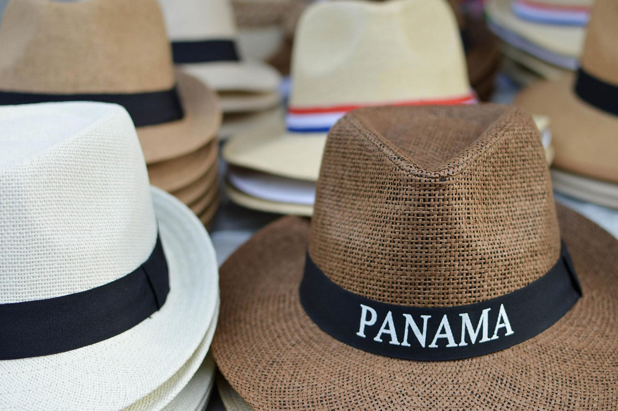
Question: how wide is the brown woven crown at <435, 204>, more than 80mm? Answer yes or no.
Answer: Yes.

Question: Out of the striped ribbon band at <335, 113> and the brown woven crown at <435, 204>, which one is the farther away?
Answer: The striped ribbon band.

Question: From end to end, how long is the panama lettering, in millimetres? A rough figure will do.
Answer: Around 97mm.

